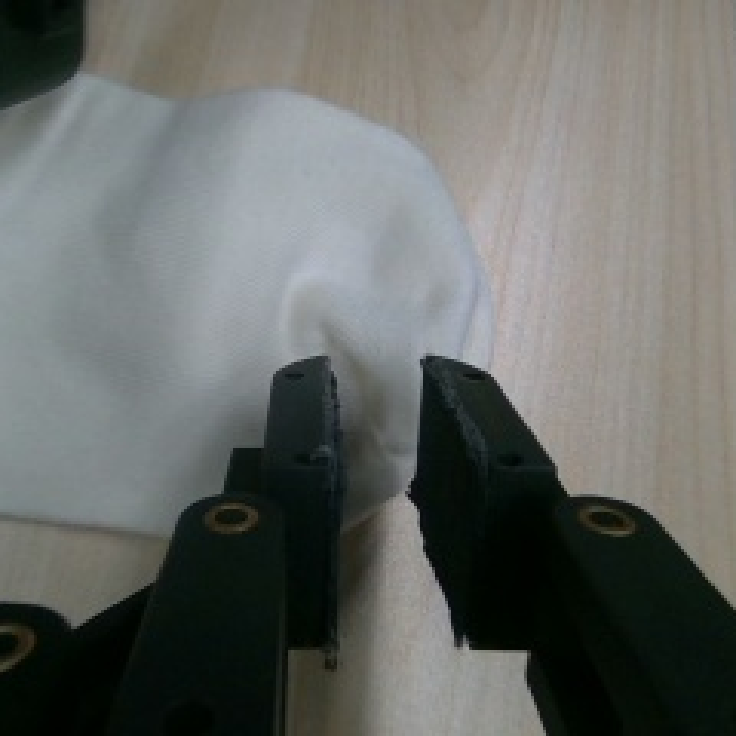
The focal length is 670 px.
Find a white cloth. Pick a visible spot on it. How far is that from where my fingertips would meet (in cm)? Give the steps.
Where the fingertips would meet: pixel (375, 413), depth ≈ 11.4 cm
White cloth: pixel (50, 274), depth ≈ 12.3 cm
Forward = object depth − fingertip depth = 12.3 − 11.4 = 0.9 cm
Right of the fingertips ≈ -5.9 cm
Down from the fingertips ≈ -2.5 cm
Distance = √(forward² + right² + down²) = √(0.9² + (-5.9)² + (-2.5)²) = 6.5 cm
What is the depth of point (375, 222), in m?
0.13
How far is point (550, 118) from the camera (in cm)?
14.9
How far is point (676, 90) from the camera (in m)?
0.16
